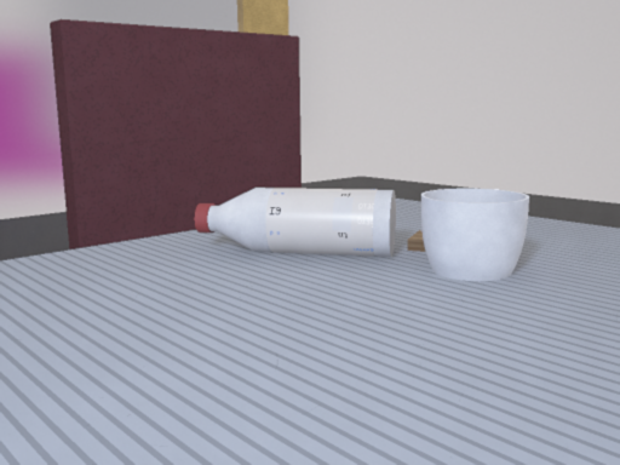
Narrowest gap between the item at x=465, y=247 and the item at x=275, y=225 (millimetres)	30
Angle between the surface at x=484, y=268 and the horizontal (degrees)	71
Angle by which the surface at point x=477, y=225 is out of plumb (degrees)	3
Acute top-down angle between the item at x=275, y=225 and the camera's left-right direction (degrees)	13
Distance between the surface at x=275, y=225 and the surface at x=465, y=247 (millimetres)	180
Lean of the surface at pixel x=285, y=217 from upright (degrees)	16
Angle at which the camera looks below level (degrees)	11
